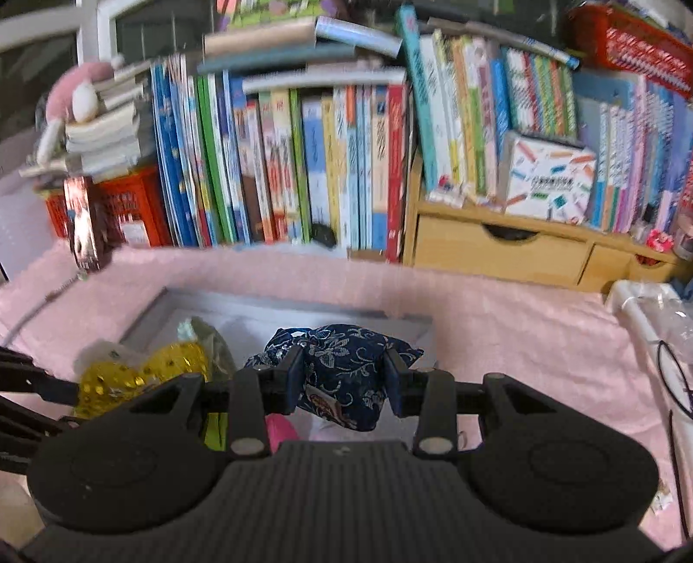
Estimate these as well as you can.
> Estimate depth: the surface at (183, 209).
Options: 44.5 centimeters | 21.9 centimeters
44.5 centimeters
> Is the surface at (82, 162) more in the foreground than the surface at (186, 54)?
Options: No | Yes
No
> Range to the surface at (601, 297)?
Options: 7.8 centimeters | 34.2 centimeters | 3.7 centimeters | 16.3 centimeters
34.2 centimeters
> What's the range from the camera to the surface at (146, 274)?
Options: 40.8 centimeters | 86.4 centimeters
40.8 centimeters
> From the viewpoint of this shot, is the surface at (583, 330) under 70 centimeters away?
Options: Yes | No
Yes
> From this vantage point, how far off is the surface at (218, 231)?
Options: 47.2 centimeters | 96.7 centimeters
47.2 centimeters
